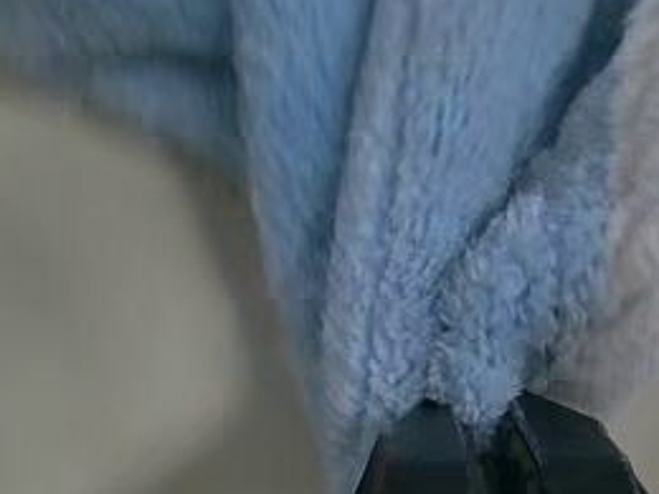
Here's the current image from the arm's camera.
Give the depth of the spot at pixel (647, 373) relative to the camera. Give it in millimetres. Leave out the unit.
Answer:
94
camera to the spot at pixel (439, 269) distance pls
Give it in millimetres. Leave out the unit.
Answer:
91
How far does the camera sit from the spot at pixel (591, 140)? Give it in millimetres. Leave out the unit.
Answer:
94
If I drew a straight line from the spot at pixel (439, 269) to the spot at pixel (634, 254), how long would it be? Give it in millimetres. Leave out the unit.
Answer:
18
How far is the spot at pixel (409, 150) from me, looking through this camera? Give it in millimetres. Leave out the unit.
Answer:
95
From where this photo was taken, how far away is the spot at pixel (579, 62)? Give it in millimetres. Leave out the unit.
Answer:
102
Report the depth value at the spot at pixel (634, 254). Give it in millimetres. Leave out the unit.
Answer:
89
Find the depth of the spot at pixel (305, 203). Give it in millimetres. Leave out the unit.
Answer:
98
